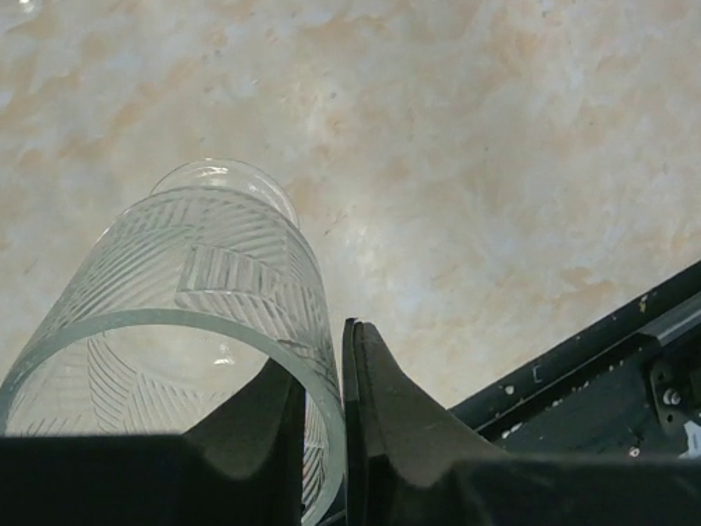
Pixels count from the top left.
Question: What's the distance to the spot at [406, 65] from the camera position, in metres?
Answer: 0.351

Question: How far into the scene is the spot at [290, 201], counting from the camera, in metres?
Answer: 0.340

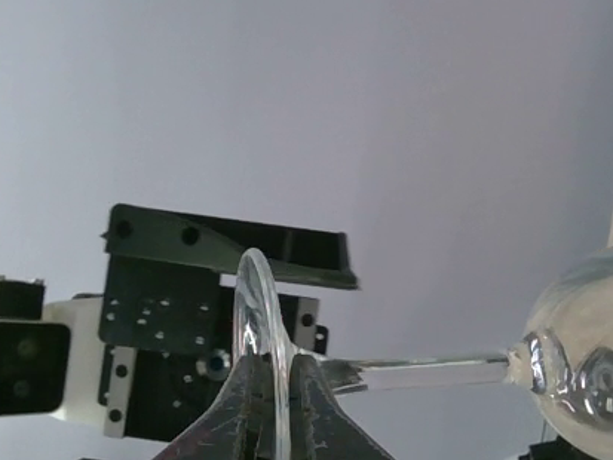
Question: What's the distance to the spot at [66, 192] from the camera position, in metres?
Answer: 0.776

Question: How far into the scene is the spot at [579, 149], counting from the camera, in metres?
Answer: 0.787

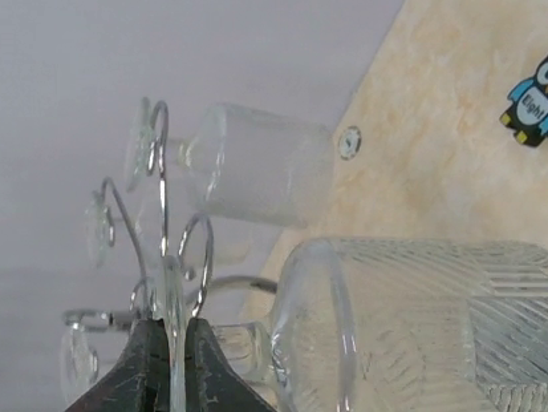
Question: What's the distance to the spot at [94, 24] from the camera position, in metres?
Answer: 0.583

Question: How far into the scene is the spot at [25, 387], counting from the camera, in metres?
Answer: 0.846

